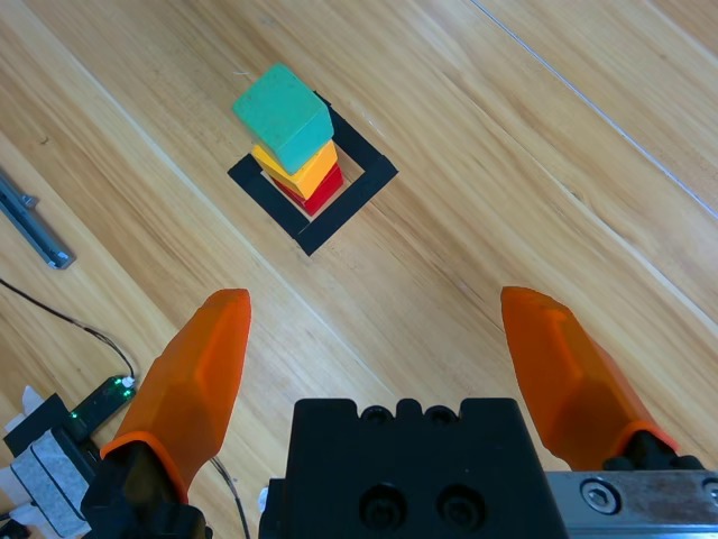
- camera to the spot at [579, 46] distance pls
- The spot at [579, 46] lies at roughly 37.0 centimeters from the camera.
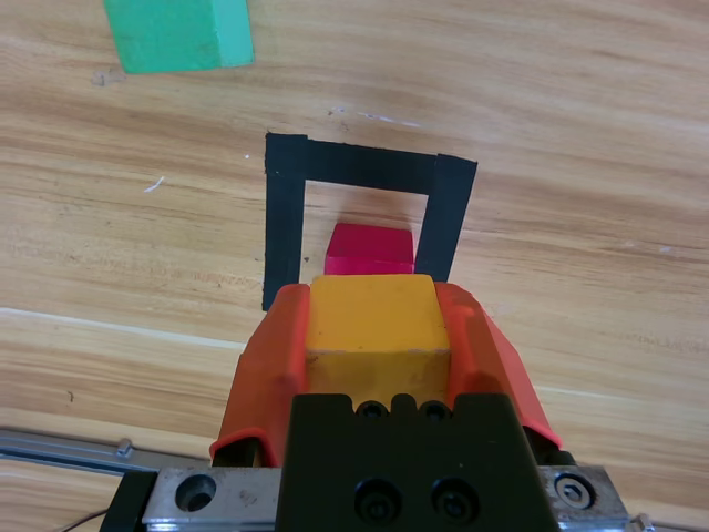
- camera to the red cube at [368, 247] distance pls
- The red cube at [368, 247] lies at roughly 20.3 centimeters from the camera.
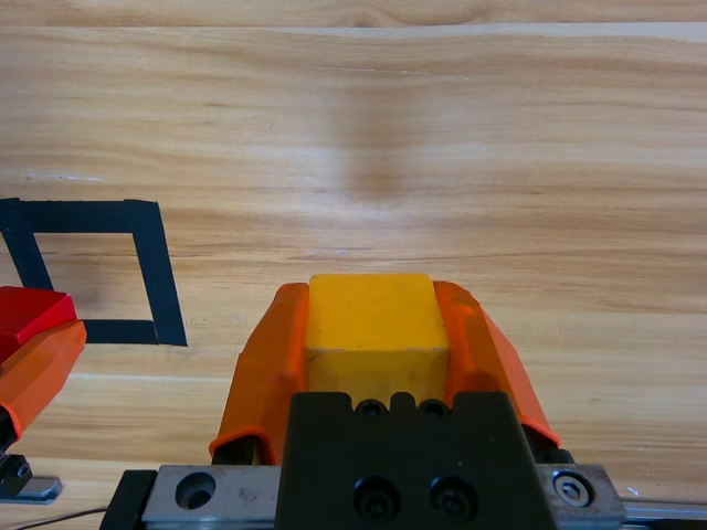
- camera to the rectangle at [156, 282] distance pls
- The rectangle at [156, 282] lies at roughly 27.2 centimeters from the camera.
